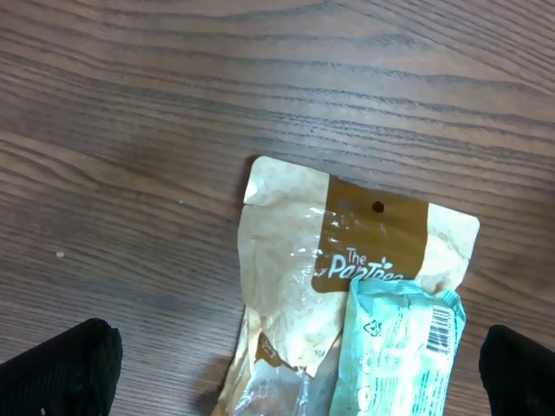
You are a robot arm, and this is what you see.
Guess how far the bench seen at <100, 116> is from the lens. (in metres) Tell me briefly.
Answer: The distance between the lens and the bench seen at <100, 116> is 0.209 metres.
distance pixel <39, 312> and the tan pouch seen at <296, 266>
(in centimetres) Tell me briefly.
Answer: The distance separating pixel <39, 312> and the tan pouch seen at <296, 266> is roughly 15.8 centimetres.
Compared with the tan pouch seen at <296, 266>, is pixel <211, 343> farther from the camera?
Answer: yep
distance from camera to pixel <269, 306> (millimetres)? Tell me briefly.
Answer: Along the camera's viewing axis, pixel <269, 306> is 206 millimetres out.
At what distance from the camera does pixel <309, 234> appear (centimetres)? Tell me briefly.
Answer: The z-distance from the camera to pixel <309, 234> is 19.7 centimetres.
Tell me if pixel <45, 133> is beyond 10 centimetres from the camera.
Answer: yep
